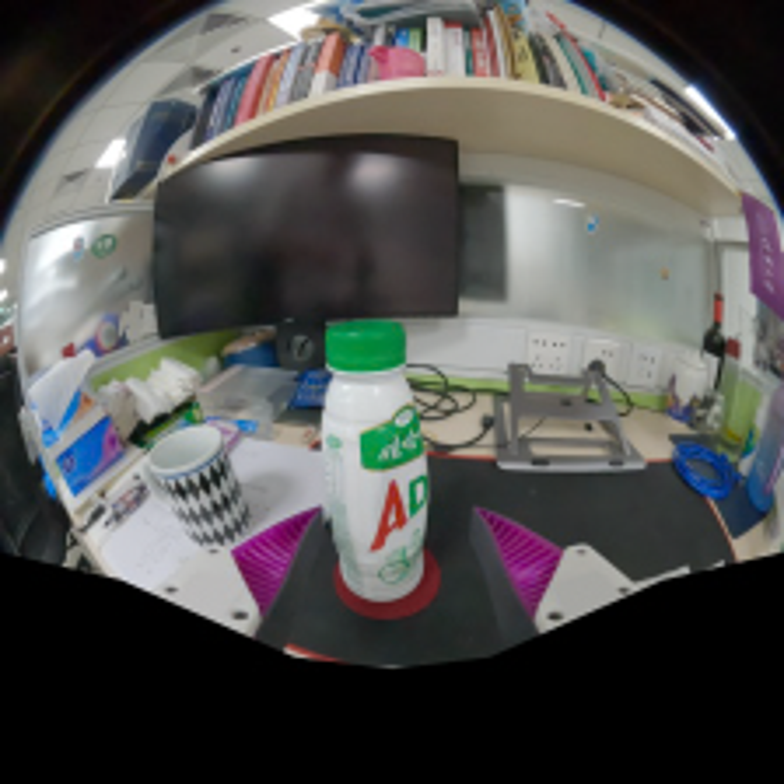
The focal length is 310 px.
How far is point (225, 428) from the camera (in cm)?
39.6
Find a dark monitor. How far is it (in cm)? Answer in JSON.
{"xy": [337, 225], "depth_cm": 41.9}
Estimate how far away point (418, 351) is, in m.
0.59
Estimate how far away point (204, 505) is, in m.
0.20
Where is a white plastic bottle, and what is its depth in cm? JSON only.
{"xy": [372, 449], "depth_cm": 12.4}
